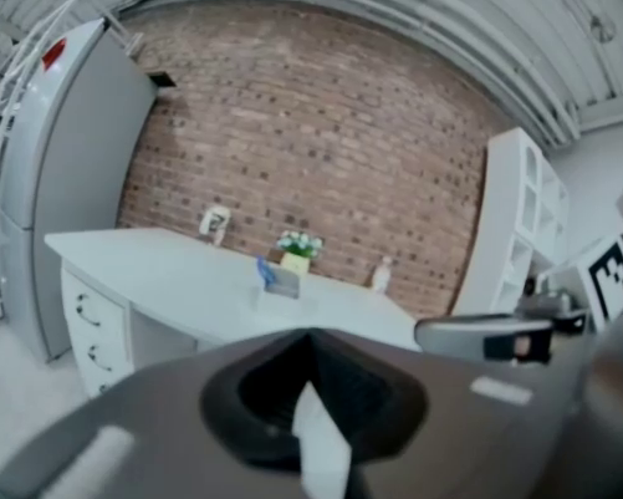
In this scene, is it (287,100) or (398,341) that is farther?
(287,100)

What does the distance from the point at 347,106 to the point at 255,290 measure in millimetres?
985

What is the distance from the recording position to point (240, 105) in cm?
76.5

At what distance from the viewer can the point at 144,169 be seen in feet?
2.47

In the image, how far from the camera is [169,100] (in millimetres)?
706

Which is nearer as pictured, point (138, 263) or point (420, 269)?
point (138, 263)

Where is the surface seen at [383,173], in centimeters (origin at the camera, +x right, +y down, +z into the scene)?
(37.6, -38.9, 89.1)

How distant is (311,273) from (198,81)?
4.081 ft

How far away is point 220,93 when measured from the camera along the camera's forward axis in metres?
0.74

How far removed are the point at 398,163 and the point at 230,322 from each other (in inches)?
40.42

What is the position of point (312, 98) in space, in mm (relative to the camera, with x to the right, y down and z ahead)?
(12, -777, 798)

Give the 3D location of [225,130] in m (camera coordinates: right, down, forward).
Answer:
(-0.429, -0.596, 0.779)

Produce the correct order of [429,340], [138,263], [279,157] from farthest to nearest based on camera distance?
1. [279,157]
2. [138,263]
3. [429,340]

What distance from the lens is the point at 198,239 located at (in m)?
0.84

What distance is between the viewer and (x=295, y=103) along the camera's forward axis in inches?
31.26

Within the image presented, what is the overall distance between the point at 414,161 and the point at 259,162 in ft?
2.73

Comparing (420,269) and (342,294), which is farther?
(420,269)

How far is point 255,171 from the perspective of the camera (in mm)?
827

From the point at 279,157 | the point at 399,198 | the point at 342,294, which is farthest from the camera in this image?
the point at 399,198

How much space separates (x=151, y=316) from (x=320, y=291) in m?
0.53

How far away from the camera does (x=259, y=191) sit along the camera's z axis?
2.768 feet

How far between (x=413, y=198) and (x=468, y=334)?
0.99 meters

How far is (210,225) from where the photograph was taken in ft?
2.48
